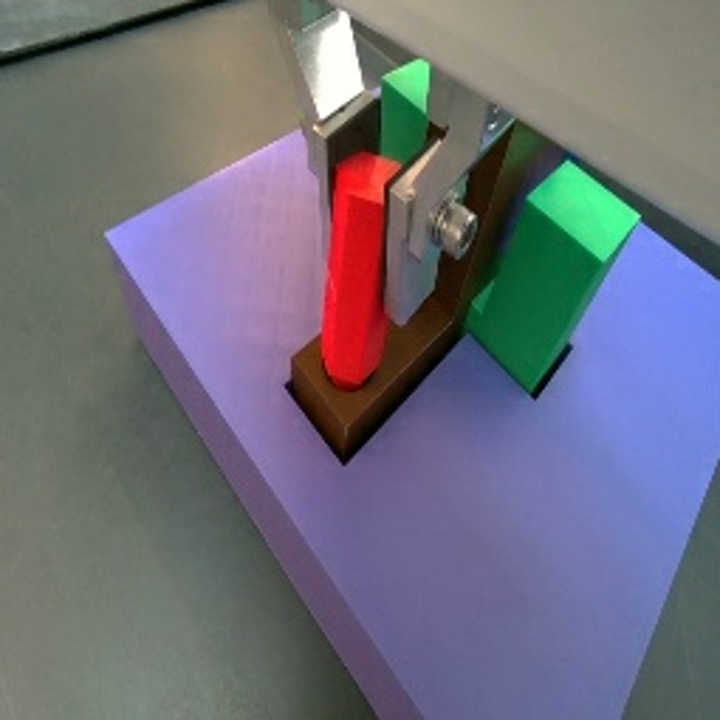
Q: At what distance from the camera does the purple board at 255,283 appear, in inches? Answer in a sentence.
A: The camera is 7.5 inches from the purple board at 255,283.
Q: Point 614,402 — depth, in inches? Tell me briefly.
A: 7.3 inches from the camera.
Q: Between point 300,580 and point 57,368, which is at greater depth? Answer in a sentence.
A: That's point 57,368.
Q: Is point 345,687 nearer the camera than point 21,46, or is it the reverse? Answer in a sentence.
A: Point 345,687 sits closer.
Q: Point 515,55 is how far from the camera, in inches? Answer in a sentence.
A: It's 2.5 inches away.
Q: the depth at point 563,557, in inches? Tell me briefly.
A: Close to 5.9 inches.
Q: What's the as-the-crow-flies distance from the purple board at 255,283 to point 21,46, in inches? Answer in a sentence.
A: My estimate is 11.8 inches.
